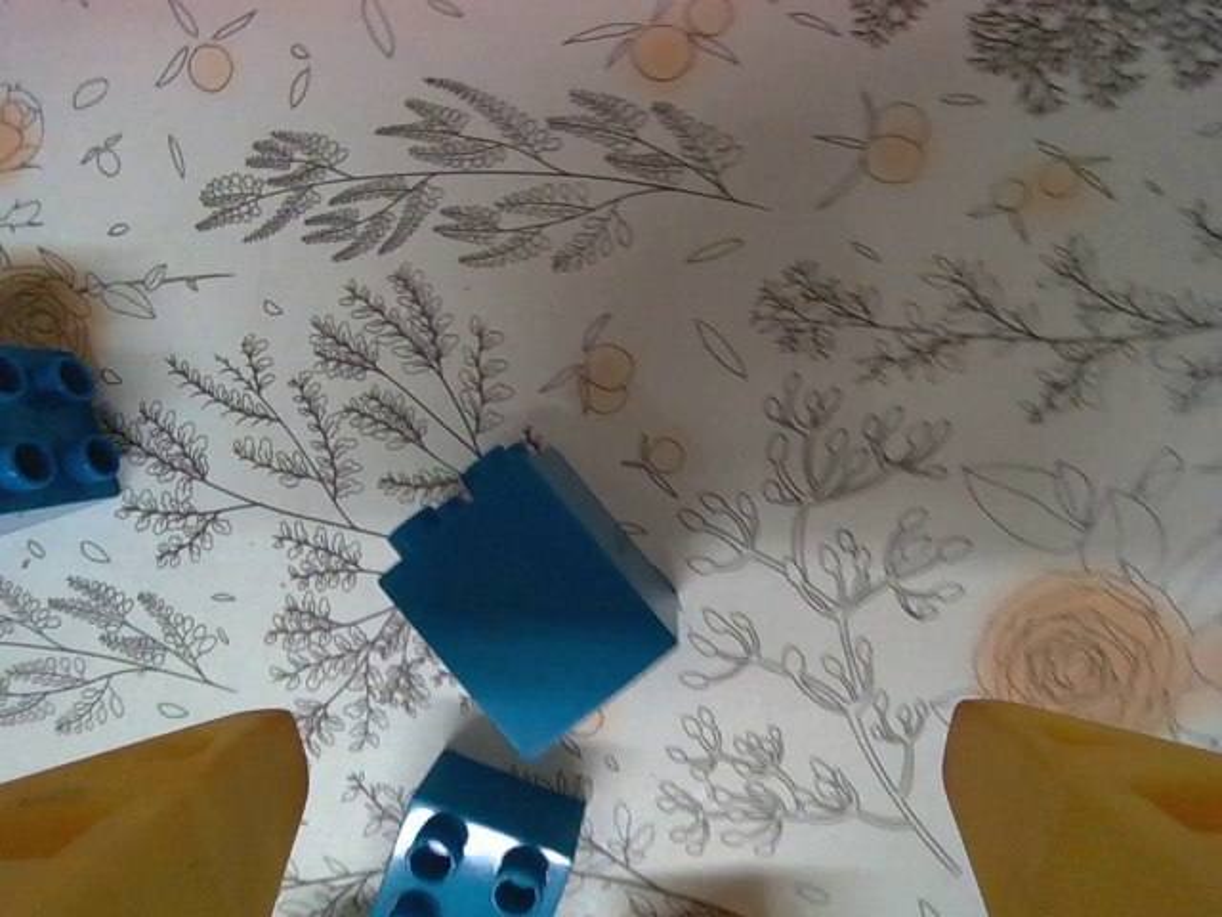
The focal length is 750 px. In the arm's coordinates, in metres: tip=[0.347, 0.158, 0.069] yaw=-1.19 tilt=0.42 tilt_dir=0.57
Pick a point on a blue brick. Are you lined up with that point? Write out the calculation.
Blue brick: at (529, 621)
Going straight down, the gripper lands at: (636, 682)
Error right in the picture ≈ -0.017 m
Error up in the picture ≈ 0.010 m
Picture right, in the arm's axes = (cos(yaw), sin(yaw)) = (cos(-1.19), sin(-1.19)) = (0.372, -0.928)
Picture up, in the arm's axes = (-sin(yaw), cos(yaw)) = (0.928, 0.372)
Move = error right · picture right + error up · picture up = -0.017 · (0.372, -0.928) + 0.010 · (0.928, 0.372) = (0.003, 0.019) m
New position = tip + move = (0.347, 0.158) + (0.003, 0.019) = (0.350, 0.177) m
Length of the move = √(0.003² + 0.019²) = 0.019 m
Lined up (within 0.02 m)? 0.019 < 0.02, so yes
